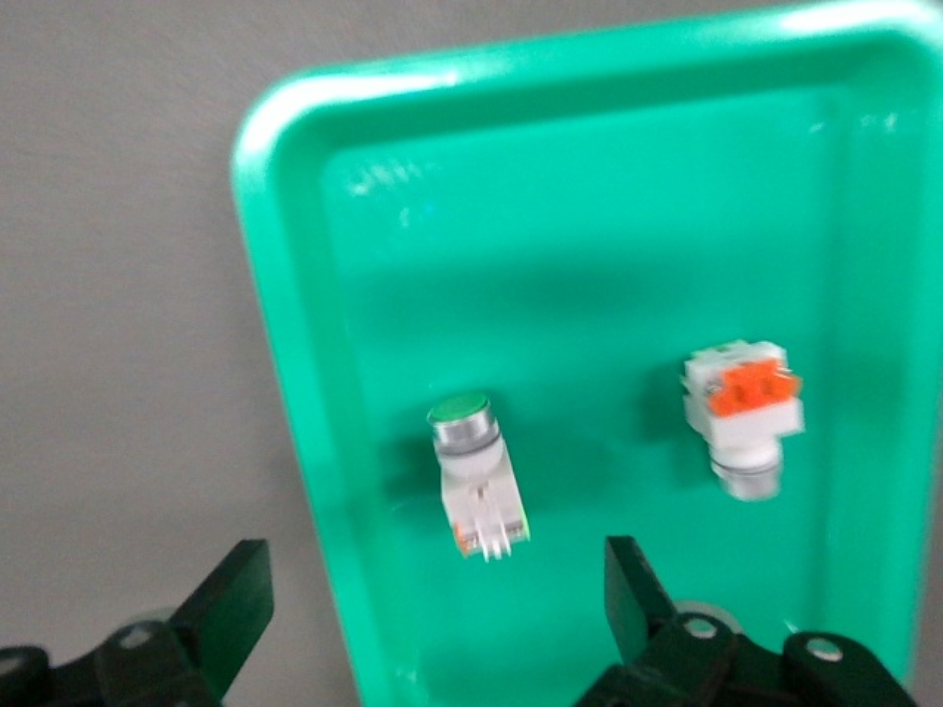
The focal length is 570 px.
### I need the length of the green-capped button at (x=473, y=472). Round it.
7 cm

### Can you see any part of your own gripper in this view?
Yes, its fingers are visible along the bottom edge.

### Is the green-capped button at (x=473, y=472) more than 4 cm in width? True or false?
false

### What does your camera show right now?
Two white push-button switches with orange parts lie in a green tray on a grey surface, with black gripper fingers at the bottom of the view.

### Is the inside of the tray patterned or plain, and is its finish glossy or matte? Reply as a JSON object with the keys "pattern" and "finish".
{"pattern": "plain", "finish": "glossy"}

